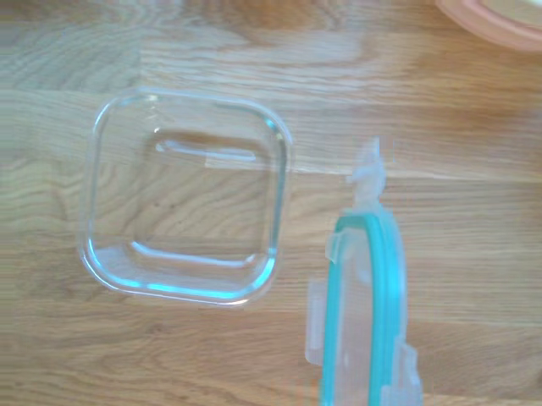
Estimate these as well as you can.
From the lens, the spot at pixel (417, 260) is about 36.4 cm away.
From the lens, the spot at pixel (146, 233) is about 37.3 cm away.
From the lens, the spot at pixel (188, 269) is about 37.1 cm away.
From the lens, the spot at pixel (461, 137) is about 36.4 cm away.
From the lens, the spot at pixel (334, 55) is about 37.0 cm away.
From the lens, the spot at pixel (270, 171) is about 37.0 cm away.
